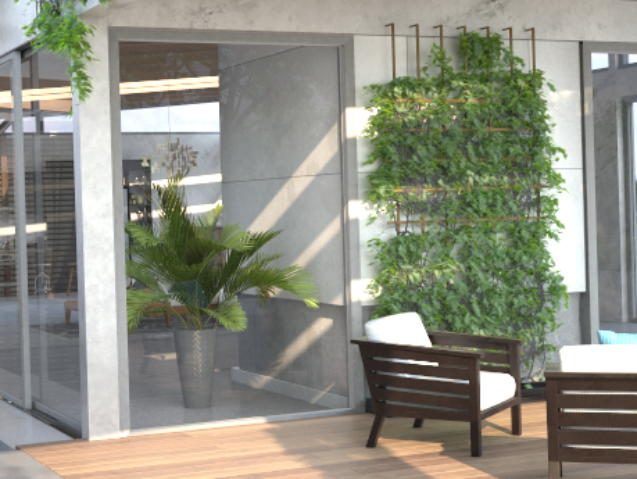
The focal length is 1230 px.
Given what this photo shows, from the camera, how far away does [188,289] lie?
26.7 ft

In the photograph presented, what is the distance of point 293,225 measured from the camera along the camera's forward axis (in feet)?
27.9

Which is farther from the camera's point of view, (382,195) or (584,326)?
(584,326)

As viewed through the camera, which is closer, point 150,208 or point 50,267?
point 150,208

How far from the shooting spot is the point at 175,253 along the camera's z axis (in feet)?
26.6

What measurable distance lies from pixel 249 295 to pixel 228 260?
0.92 ft

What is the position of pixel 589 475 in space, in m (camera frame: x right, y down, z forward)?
(1.40, 1.23, 6.67)

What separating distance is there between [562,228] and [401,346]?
101 inches

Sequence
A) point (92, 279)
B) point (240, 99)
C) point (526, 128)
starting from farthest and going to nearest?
point (526, 128)
point (240, 99)
point (92, 279)

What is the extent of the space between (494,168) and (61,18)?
3306 millimetres

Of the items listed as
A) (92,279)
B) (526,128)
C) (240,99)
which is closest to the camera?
(92,279)

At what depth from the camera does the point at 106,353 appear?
25.6ft

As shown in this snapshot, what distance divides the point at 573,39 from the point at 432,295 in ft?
7.68

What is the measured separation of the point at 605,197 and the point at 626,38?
124cm

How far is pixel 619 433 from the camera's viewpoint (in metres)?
5.96

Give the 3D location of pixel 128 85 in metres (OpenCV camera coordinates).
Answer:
(-1.24, -1.00, 7.93)

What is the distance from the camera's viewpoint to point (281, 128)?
27.7 feet

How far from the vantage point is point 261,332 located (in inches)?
331

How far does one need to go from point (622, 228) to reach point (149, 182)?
3935 mm

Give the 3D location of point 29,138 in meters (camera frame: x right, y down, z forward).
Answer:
(-2.18, -0.77, 9.13)

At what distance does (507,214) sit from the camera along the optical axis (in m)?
9.15

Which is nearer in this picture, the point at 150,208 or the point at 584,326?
the point at 150,208

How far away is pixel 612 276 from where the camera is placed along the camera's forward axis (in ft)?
32.3
